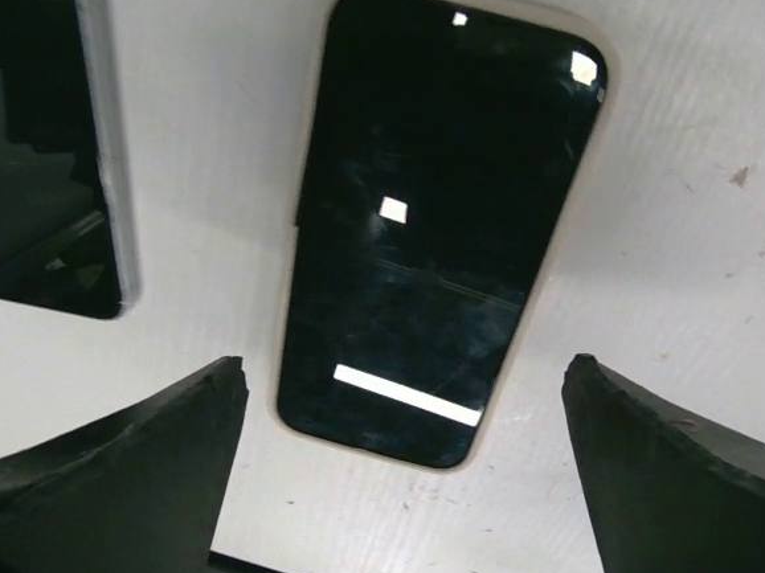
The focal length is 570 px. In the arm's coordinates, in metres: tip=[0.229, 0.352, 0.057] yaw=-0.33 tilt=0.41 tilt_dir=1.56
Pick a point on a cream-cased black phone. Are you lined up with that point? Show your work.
Cream-cased black phone: at (440, 228)
Going straight down, the gripper lands at: (421, 311)
Offset right in the image ≈ 0.005 m
Offset up in the image ≈ 0.027 m
Image right, in the arm's axes = (cos(yaw), sin(yaw)) = (cos(-0.33), sin(-0.33)) = (0.946, -0.324)
Image up, in the arm's axes = (-sin(yaw), cos(yaw)) = (0.324, 0.946)
Move = offset right × image right + offset up × image up = 0.005 × (0.946, -0.324) + 0.027 × (0.324, 0.946) = (0.013, 0.024) m
Goal = tip + move = (0.229, 0.352) + (0.013, 0.024) = (0.242, 0.376) m
Distance to move = √(0.013² + 0.024²) = 0.027 m
Lined up (within 0.02 m)? 0.027 ≥ 0.02, so no
